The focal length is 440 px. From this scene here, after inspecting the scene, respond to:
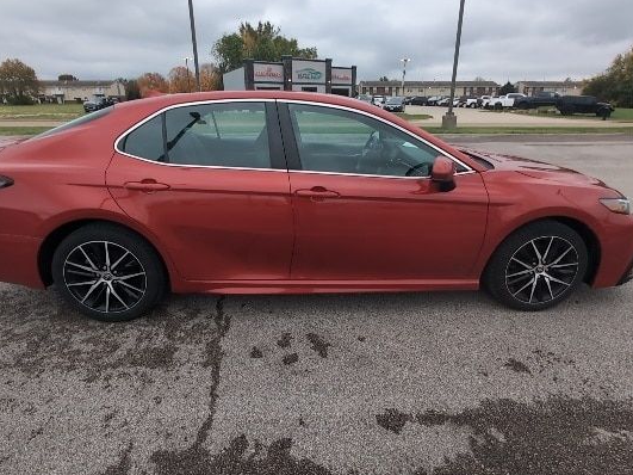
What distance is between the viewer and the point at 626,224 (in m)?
3.16

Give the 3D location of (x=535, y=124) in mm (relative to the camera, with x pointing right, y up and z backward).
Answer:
(11473, 5904, -22831)

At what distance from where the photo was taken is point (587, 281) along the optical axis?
3.33 metres

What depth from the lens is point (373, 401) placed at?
240 cm

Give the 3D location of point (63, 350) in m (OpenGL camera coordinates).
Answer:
(-1.60, -0.71, -2.82)

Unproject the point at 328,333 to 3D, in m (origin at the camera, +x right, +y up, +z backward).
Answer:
(0.08, -0.65, -3.02)

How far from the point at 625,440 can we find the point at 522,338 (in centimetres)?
89

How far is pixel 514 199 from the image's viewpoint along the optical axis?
3.01 m

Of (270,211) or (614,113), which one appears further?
(614,113)

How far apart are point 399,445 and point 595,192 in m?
2.33

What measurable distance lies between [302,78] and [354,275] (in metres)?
36.2

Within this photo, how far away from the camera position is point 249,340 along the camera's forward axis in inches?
116

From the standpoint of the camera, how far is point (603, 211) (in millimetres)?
3124

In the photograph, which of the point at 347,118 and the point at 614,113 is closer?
the point at 347,118

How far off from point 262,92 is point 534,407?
2584 millimetres

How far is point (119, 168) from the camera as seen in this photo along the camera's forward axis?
2.85 metres

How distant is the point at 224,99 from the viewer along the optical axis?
302cm

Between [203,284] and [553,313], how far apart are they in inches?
101

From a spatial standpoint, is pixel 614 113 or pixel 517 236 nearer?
pixel 517 236

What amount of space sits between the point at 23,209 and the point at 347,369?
7.55 ft

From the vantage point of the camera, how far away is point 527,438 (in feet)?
7.09
